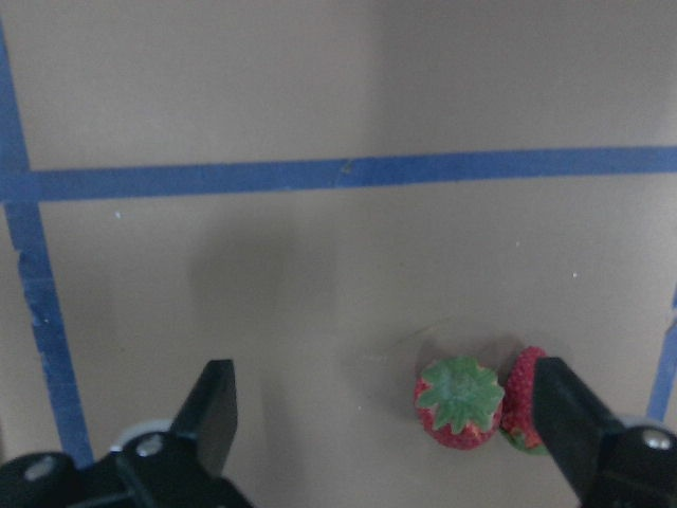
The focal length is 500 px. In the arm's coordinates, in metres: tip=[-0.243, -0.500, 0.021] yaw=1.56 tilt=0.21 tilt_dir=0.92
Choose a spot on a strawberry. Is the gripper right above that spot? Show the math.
Strawberry: at (457, 394)
Where the gripper would land: (367, 334)
Gap right in the image ≈ 0.026 m
Gap up in the image ≈ -0.013 m
Image right, in the arm's axes = (cos(yaw), sin(yaw)) = (cos(1.56), sin(1.56)) = (0.011, 1.000)
Image up, in the arm's axes = (-sin(yaw), cos(yaw)) = (-1.000, 0.011)
Move = gap right × image right + gap up × image up = 0.026 × (0.011, 1.000) + (-0.013) × (-1.000, 0.011) = (0.013, 0.026) m
Goal = tip + move = (-0.243, -0.500) + (0.013, 0.026) = (-0.230, -0.474) m
Distance to move = √(0.013² + 0.026²) = 0.029 m
Lined up (within 0.02 m)? 0.029 ≥ 0.02, so no
